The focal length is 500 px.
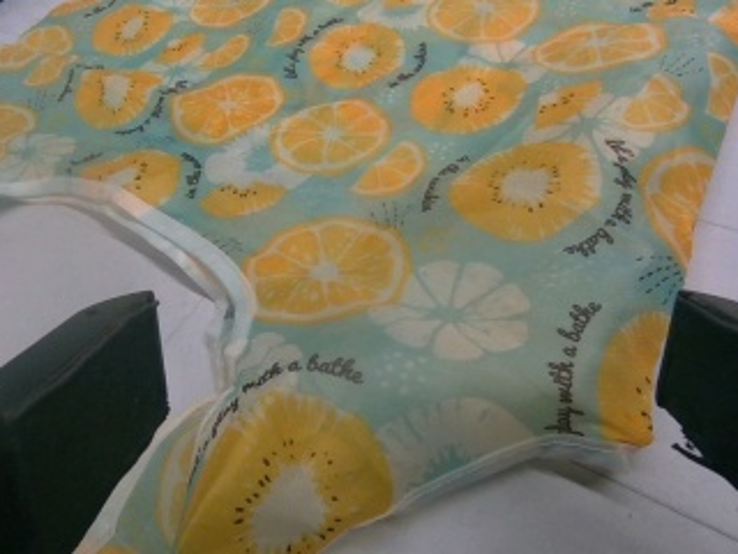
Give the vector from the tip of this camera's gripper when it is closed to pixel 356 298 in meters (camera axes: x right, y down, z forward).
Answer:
(-0.011, 0.000, 0.031)

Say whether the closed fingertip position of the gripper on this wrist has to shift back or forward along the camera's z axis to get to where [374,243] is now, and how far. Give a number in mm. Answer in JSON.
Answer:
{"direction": "forward", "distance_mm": 50}

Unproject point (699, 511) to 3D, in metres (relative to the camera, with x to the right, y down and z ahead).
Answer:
(0.080, 0.056, 0.121)

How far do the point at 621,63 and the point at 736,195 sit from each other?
0.212ft

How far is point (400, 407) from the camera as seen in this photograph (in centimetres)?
11.4

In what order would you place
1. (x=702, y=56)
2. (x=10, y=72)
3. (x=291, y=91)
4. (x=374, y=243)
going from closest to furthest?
(x=374, y=243) < (x=702, y=56) < (x=291, y=91) < (x=10, y=72)

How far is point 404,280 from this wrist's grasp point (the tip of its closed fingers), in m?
0.036

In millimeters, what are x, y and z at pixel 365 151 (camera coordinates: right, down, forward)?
(-1, -50, 201)

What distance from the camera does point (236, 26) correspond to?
26.9 centimetres

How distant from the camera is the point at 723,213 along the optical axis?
172 millimetres

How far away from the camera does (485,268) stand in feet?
0.475

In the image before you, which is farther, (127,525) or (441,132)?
(441,132)

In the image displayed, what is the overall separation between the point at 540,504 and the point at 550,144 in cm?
11.4

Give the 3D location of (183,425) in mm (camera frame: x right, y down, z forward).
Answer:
(-49, 39, 131)

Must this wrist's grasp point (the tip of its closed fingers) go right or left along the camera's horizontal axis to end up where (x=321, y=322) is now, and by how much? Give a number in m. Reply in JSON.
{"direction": "left", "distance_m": 0.020}

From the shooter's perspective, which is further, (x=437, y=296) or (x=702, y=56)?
(x=702, y=56)

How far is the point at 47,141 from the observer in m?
0.227

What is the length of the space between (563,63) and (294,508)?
194 mm

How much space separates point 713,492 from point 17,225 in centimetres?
25.7

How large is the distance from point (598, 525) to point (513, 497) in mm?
20

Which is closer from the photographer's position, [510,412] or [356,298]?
[510,412]

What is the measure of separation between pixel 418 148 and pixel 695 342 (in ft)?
0.447

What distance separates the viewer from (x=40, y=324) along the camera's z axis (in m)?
0.178

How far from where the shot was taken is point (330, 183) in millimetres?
190

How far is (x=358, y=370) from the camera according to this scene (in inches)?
4.65

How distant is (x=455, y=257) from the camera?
15.0 centimetres

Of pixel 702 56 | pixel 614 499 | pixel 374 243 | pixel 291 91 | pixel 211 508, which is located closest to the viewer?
pixel 211 508
